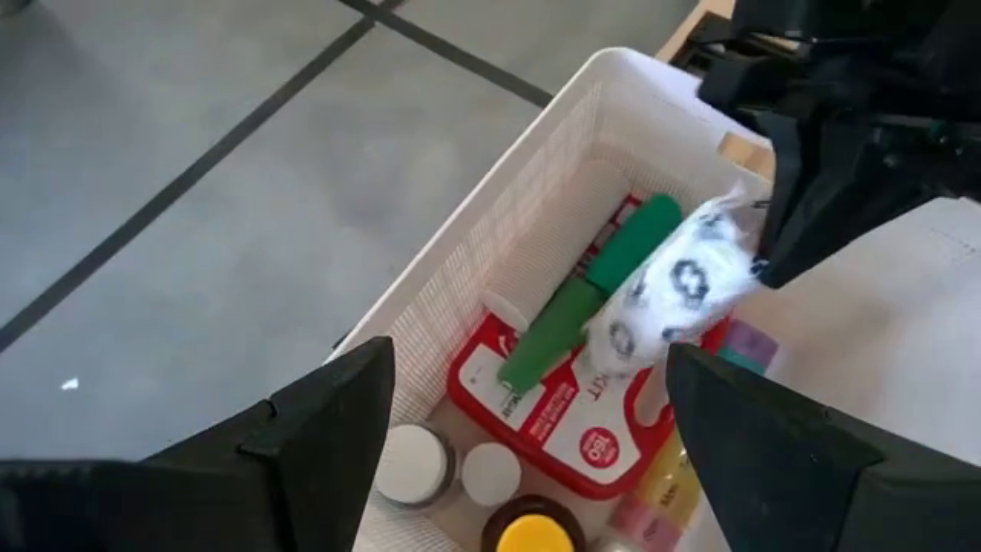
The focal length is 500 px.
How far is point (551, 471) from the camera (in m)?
0.370
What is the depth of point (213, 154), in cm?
168.8
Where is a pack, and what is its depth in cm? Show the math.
Pixel: (672, 292)
Endpoints: (648, 255), (712, 326)
Size in pixels = √((712 − 648)² + (326 − 255)²) = 96 px
True size ≈ 5.5 cm
Depth = focal length × true size / size in pixels = 500 × 5.5 / 96 = 28.6 cm
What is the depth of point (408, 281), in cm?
29.1
